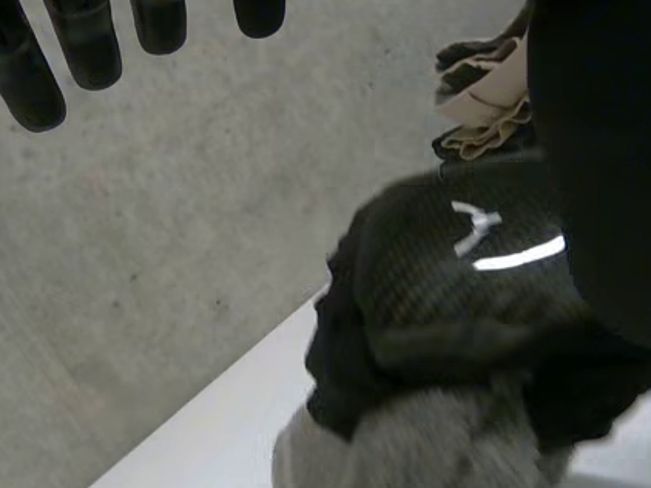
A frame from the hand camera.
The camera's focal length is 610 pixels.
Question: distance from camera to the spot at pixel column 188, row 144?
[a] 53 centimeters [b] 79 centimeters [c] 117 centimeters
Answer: b

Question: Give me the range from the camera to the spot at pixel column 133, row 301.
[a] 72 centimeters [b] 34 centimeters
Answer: a

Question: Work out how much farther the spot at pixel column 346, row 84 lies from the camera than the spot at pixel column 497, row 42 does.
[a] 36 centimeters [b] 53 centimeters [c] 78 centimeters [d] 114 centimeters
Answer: a

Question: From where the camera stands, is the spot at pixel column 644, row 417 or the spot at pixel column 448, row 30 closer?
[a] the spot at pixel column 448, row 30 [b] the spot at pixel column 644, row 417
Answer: b

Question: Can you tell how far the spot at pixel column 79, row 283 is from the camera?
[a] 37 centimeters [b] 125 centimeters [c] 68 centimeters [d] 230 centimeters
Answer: c

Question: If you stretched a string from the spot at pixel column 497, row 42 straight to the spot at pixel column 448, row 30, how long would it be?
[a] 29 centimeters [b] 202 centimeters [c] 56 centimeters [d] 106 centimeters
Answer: c

